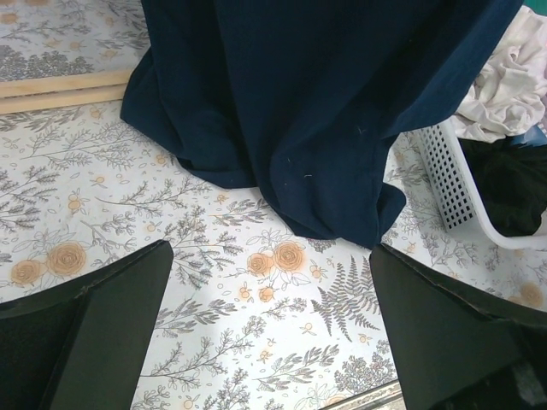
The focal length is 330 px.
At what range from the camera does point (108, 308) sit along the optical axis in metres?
0.097

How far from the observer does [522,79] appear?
0.468 m

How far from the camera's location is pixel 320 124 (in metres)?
0.329

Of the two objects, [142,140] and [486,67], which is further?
[486,67]

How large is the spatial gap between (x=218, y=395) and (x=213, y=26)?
41.5 cm

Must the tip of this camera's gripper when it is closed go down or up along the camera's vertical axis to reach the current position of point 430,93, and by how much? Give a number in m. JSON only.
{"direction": "up", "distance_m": 0.105}

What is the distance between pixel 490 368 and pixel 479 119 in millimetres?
522

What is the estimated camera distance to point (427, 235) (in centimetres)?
50.1

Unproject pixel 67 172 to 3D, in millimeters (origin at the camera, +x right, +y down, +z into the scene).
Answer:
(-258, -46, 408)

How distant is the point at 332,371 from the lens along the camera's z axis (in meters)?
0.400

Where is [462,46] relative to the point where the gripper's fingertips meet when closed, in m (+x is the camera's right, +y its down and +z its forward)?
(0.119, -0.120, 0.054)

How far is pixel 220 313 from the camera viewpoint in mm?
393

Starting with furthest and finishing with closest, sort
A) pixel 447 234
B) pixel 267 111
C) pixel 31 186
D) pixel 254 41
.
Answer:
pixel 447 234 → pixel 31 186 → pixel 267 111 → pixel 254 41

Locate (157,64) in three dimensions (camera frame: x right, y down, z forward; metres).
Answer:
(-0.148, -0.182, 0.412)

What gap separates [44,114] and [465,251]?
62.6 centimetres

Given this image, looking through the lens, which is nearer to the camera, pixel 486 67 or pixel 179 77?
pixel 179 77

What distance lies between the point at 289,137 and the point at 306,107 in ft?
0.127

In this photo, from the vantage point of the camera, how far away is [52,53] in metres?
0.460

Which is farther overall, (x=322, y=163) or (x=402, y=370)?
(x=322, y=163)

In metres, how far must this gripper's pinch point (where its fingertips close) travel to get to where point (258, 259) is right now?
0.282

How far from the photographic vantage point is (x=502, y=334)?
66 millimetres

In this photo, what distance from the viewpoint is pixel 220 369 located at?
0.373 metres

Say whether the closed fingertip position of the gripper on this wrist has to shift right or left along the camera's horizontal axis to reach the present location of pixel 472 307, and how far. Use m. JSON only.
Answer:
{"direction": "right", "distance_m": 0.052}

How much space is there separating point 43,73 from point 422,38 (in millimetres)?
476

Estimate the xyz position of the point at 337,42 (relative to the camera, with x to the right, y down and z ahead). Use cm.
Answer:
(5.0, -13.6, 26.8)

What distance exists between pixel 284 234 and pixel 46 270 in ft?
0.920

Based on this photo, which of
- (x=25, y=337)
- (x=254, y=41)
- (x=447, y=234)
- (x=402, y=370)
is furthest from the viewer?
(x=447, y=234)
